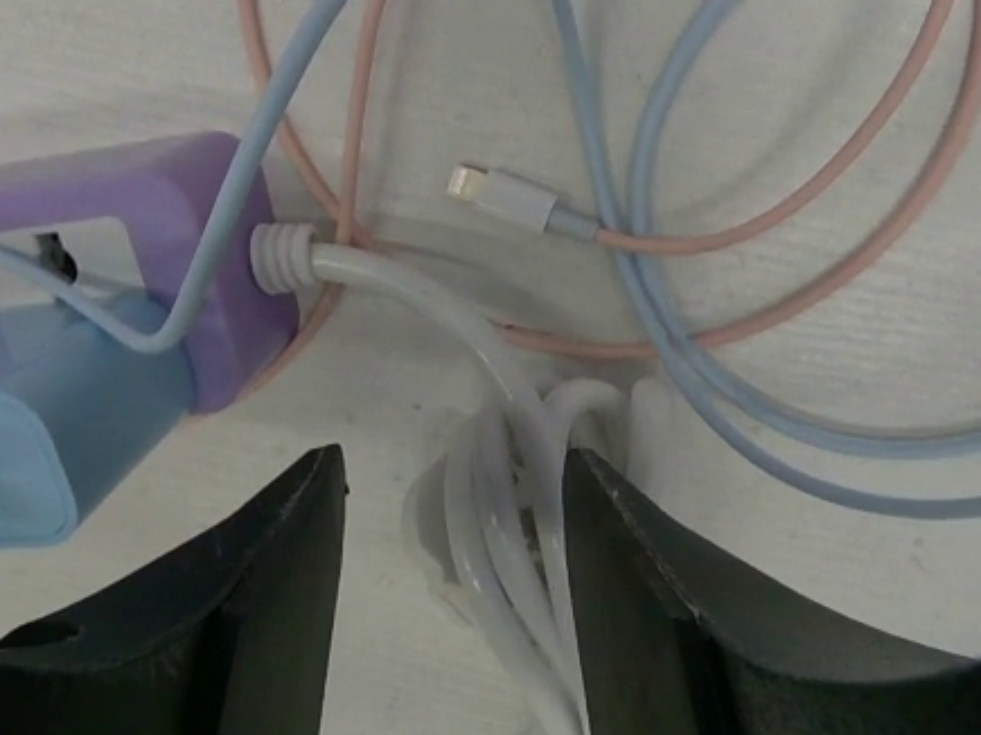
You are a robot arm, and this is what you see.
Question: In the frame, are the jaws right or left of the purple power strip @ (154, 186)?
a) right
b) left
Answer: a)

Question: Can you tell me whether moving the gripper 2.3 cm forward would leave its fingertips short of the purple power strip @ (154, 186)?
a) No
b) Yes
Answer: b)

